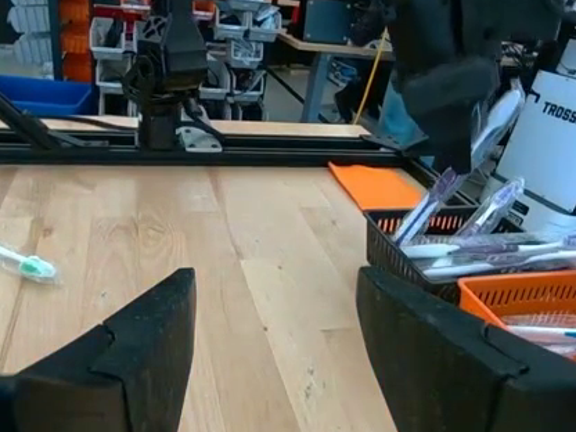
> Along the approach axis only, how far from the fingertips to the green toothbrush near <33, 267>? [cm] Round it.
roughly 24 cm
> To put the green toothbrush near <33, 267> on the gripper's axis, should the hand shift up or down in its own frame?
down
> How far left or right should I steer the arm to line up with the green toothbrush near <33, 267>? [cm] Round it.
left by 18 cm
